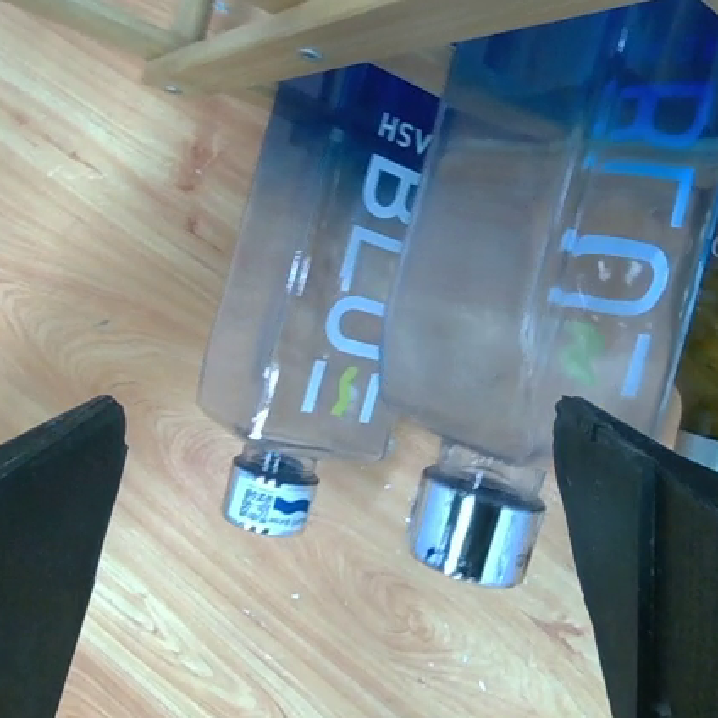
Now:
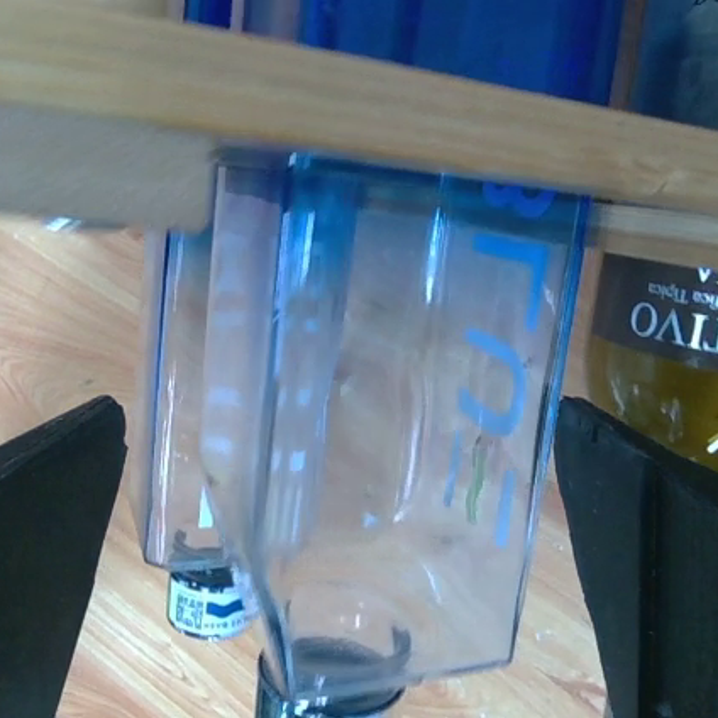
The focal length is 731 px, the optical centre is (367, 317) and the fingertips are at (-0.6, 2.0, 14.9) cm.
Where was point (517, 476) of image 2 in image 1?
[653, 344]
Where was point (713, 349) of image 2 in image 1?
out of view
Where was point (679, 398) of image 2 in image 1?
out of view
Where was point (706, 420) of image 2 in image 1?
out of view
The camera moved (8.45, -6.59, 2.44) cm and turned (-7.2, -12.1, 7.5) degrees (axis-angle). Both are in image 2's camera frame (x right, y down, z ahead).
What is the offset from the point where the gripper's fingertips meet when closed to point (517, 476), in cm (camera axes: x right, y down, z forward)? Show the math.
Same point in image 1: (653, 344)
Lens distortion: small
Corrected for the turn = (653, 344) rotated by (7.2, 12.1, -7.5) degrees = (848, 196)
Disparity in x = 848 − 517 = 331 px
Pixels from centre = 848 − 367 = 481 px
Depth = (focal length × move right − pixels from centre × move ahead) ÷ disparity = (731 × 8.45 − 481 × 2.44) ÷ 331 = (6176.95 − 1173.64) ÷ 331 = 5003.31 ÷ 331 = 15.1 cm
Right of the camera = (x − centre x) × depth ÷ focal length = (517 − 367) × 15.1 ÷ 731 = 3.1 cm
Down from the camera = (y − centre y) × depth ÷ focal length = (476 − 317) × 15.1 ÷ 731 = 3.3 cm
From the fingertips = (right, down, depth) − fingertips = (3.1, 3.3, 15.1) − (-0.6, 2.0, 14.9) = (3.7, 1.3, 0.2) cm
Between the fingers? maybe
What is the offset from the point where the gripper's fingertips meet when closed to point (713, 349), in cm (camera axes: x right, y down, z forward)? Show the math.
Same point in image 1: out of view, so can't triangulate
Depth ≈ 15.7 cm
Right of the camera = (x − centre x) × depth ÷ focal length = (713 − 367) × 15.7 ÷ 731 = 7.4 cm
Down from the camera = (y − centre y) × depth ÷ focal length = (349 − 317) × 15.7 ÷ 731 = 0.7 cm
From the fingertips = (right, down, depth) − fingertips = (7.4, 0.7, 15.7) − (-0.6, 2.0, 14.9) = (8.0, -1.3, 0.8) cm
Between the fingers? no
